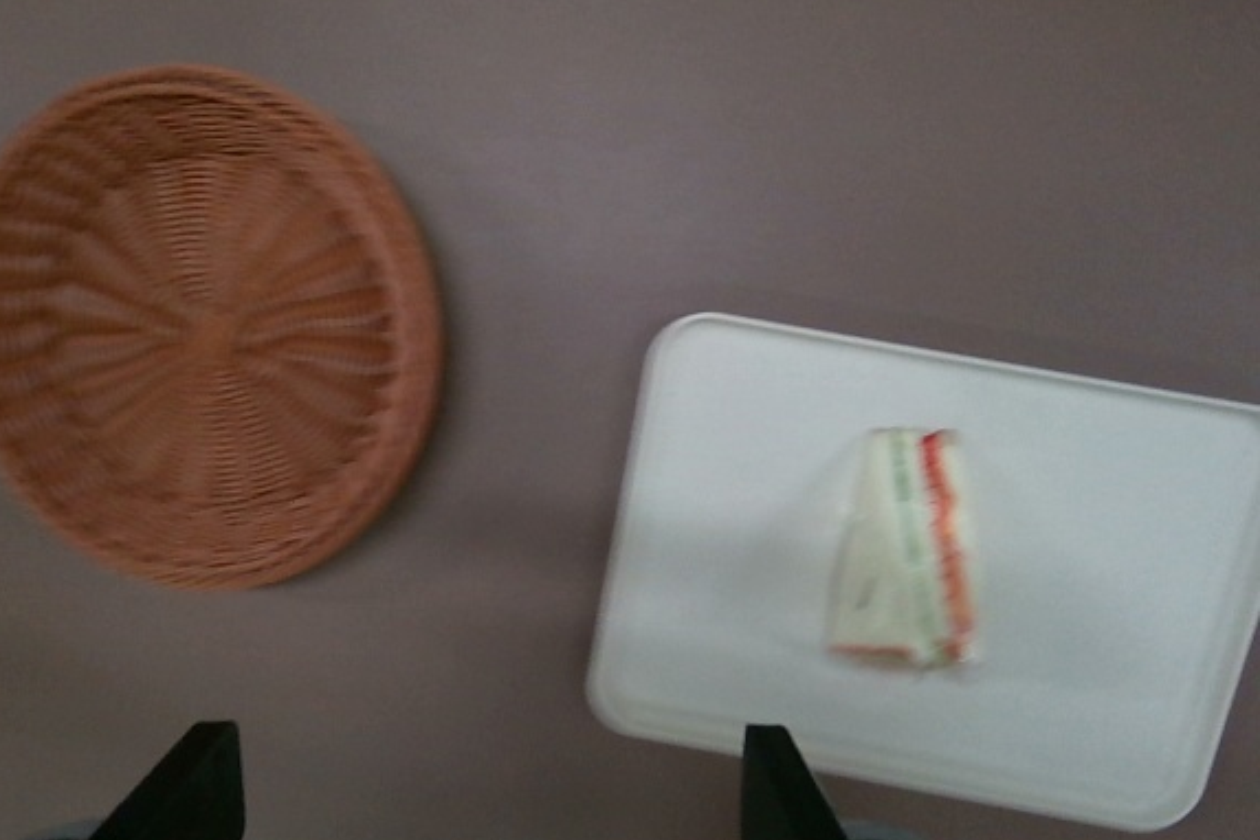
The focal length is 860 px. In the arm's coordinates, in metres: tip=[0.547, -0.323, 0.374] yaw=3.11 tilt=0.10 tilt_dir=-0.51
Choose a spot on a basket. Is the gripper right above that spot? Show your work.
Basket: pixel (196, 306)
Where the gripper would land: (593, 476)
Gap right in the image: about -0.242 m
Gap up in the image: about 0.106 m
Image right, in the arm's axes = (cos(yaw), sin(yaw)) = (cos(3.11), sin(3.11)) = (-1.000, 0.032)
Image up, in the arm's axes = (-sin(yaw), cos(yaw)) = (-0.032, -1.000)
Move = gap right * image right + gap up * image up = -0.242 * (-1.000, 0.032) + 0.106 * (-0.032, -1.000) = (0.239, -0.114) m
New position = tip + move = (0.547, -0.323) + (0.239, -0.114) = (0.786, -0.437) m
Distance to move = sqrt(0.239^2 + (-0.114)^2) = 0.265 m
Lined up (within 0.02 m)? 0.265 >= 0.02, so no
